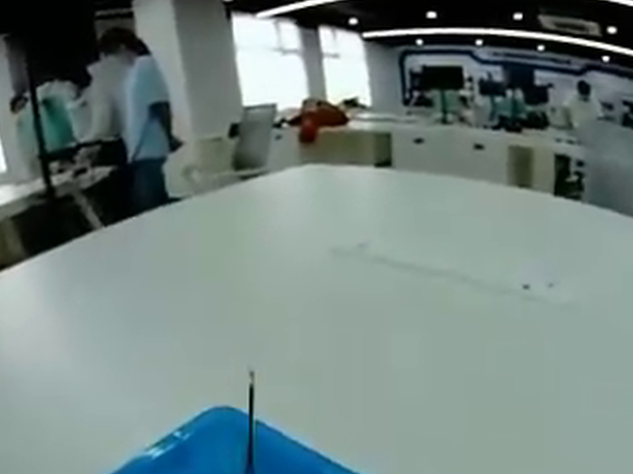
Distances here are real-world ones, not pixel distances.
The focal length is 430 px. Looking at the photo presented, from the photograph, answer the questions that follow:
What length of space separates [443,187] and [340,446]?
2.369 feet

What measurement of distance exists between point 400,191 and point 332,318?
1.677 feet

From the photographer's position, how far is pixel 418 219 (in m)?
0.618

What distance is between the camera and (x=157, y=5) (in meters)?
3.388

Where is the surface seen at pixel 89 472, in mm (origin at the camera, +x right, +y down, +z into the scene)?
(-124, 127, 182)

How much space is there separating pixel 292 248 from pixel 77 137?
1.453 meters

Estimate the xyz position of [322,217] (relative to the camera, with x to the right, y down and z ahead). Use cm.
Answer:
(0.9, -2.9, 63.7)

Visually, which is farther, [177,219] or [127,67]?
[127,67]

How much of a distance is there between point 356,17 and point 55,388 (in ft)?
20.350

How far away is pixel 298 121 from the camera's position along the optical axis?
10.250 feet

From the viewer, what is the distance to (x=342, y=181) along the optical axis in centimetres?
91.5

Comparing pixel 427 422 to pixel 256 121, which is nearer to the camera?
pixel 427 422

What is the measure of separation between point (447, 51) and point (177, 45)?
384.1cm

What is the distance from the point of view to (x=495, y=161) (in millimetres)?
2300

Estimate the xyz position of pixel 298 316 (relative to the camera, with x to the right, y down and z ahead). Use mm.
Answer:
(-15, 67, 352)

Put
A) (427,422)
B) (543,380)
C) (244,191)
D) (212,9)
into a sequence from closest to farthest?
1. (427,422)
2. (543,380)
3. (244,191)
4. (212,9)

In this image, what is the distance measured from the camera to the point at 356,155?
2952 millimetres

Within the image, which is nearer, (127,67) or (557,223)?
(557,223)

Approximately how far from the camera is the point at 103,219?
2005mm

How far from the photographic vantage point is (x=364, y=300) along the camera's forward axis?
375mm

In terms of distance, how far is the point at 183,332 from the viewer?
13.09 inches

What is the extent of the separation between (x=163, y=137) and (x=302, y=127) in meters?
1.135

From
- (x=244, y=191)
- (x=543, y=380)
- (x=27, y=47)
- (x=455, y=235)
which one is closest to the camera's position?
(x=543, y=380)
